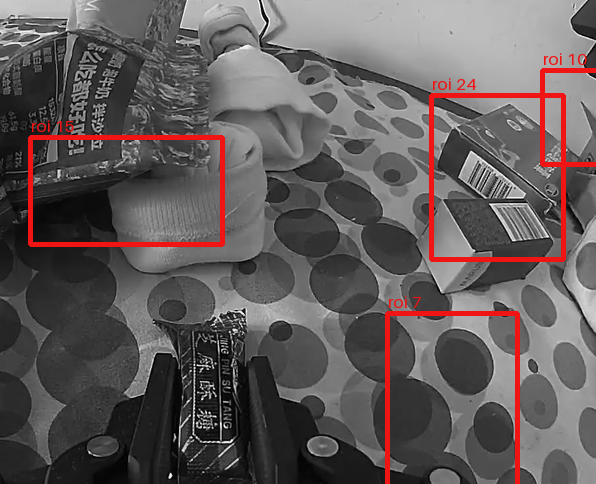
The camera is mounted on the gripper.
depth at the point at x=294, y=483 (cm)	7
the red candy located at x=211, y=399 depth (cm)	10
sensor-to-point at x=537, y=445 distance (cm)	13
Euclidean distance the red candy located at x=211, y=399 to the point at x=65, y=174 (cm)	8
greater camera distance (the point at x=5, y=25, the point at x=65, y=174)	point at x=5, y=25
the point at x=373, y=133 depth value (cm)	25
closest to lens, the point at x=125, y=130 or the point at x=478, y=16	point at x=125, y=130
